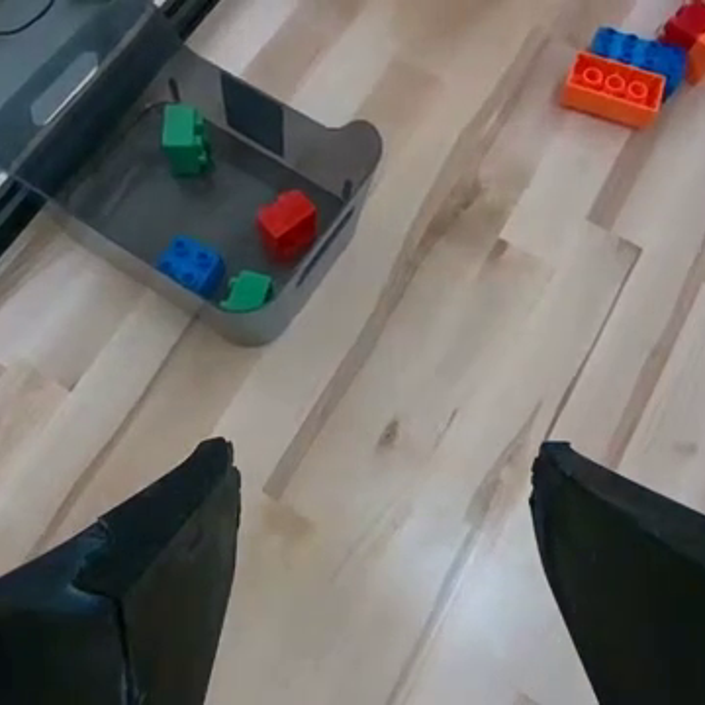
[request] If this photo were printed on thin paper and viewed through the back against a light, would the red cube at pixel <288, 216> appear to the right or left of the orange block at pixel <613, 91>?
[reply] right
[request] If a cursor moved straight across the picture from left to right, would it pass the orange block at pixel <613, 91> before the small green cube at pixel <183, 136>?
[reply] no
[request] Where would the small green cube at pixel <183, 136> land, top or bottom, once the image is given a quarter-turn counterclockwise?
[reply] bottom
